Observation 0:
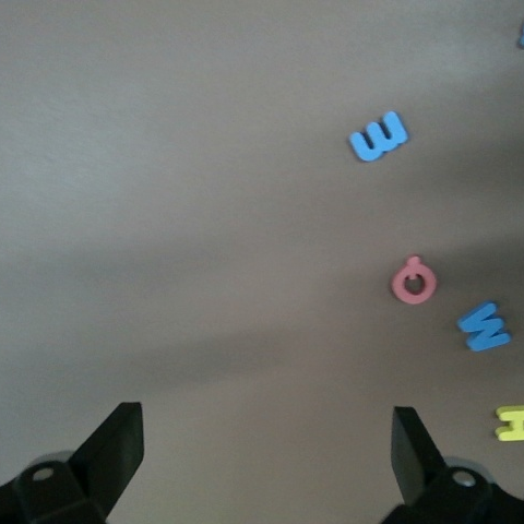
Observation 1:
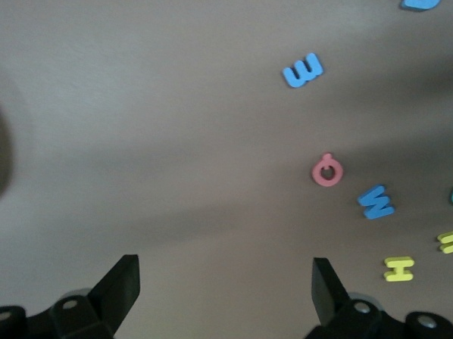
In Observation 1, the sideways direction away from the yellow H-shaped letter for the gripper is left.
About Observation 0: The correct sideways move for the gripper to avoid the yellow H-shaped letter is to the left.
